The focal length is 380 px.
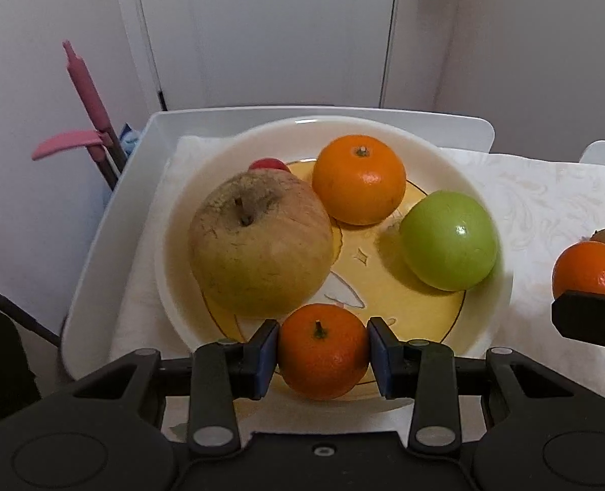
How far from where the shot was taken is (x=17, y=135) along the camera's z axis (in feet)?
1.90

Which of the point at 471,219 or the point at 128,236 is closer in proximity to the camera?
the point at 471,219

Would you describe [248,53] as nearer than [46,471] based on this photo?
No

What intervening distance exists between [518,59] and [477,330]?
727 mm

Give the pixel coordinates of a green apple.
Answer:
[449,238]

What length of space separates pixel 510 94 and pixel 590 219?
22.73 inches

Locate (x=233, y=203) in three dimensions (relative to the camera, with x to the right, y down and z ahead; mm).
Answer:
(-32, -19, 172)

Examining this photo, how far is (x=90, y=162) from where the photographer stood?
88.8 cm

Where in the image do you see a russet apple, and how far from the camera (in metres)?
[262, 243], 0.157 metres

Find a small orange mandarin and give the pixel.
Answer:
[323, 351]

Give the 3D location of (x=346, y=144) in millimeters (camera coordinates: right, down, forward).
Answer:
(26, -60, 218)

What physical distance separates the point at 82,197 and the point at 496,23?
3.637ft

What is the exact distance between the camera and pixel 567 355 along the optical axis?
0.607ft

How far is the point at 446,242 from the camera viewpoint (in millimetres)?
178

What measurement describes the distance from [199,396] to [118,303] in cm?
15.2

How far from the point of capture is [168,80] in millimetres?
1130

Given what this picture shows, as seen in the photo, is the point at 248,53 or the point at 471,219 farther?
the point at 248,53

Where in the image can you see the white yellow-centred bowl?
[480, 196]

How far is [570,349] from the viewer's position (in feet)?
0.61

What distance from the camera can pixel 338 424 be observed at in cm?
17.3

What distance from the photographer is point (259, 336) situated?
0.415 feet
